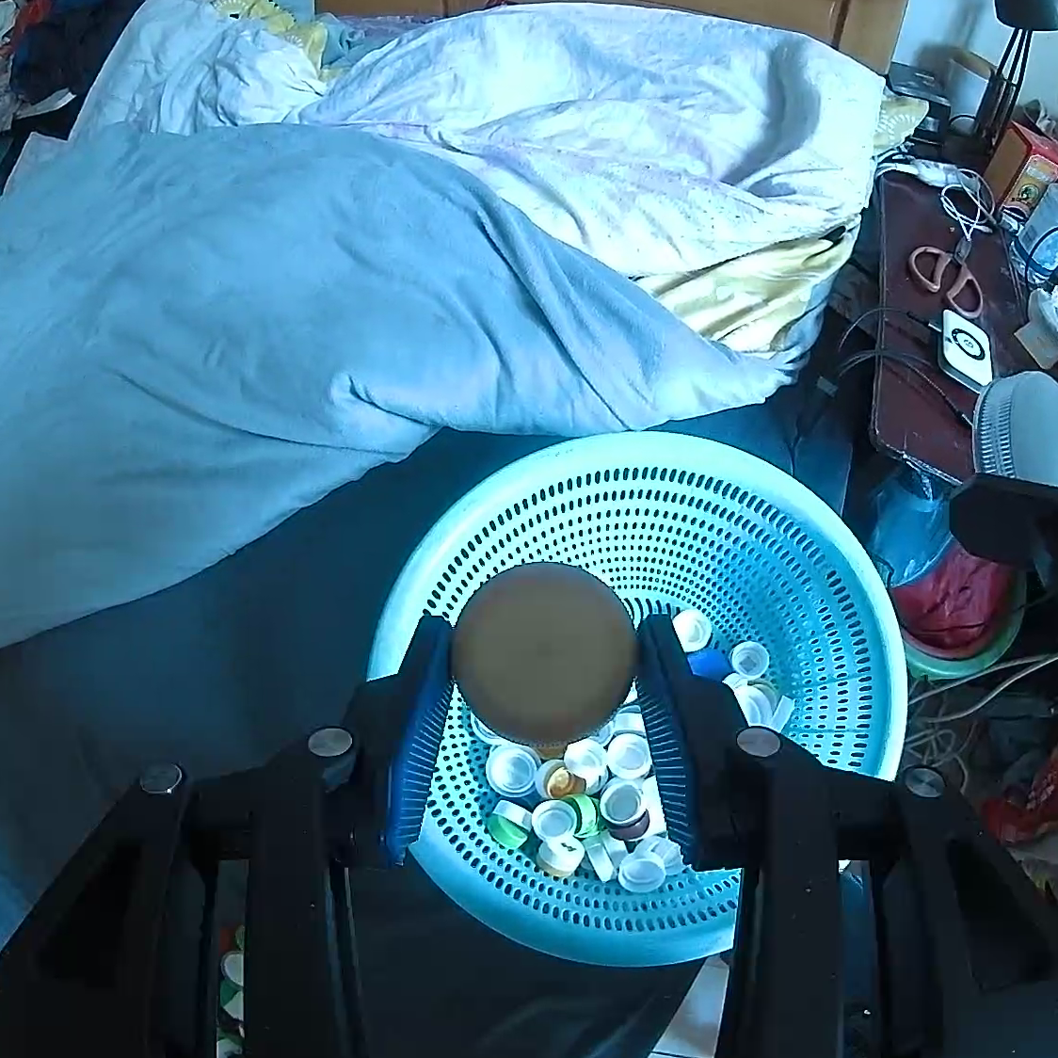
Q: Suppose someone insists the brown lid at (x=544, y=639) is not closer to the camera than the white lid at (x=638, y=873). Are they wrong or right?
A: wrong
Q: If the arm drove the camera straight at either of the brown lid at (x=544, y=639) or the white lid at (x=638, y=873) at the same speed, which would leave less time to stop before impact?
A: the brown lid
